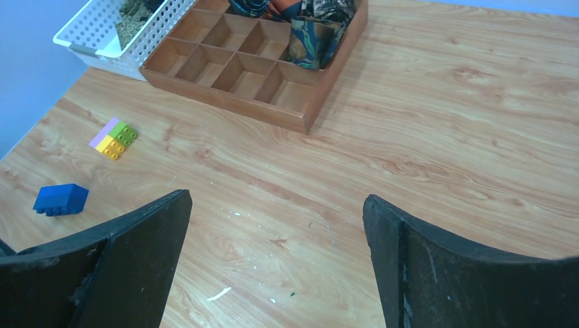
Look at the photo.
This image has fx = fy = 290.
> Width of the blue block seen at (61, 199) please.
0.05 m
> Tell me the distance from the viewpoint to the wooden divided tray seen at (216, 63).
0.57 m
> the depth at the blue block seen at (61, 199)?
0.46 m
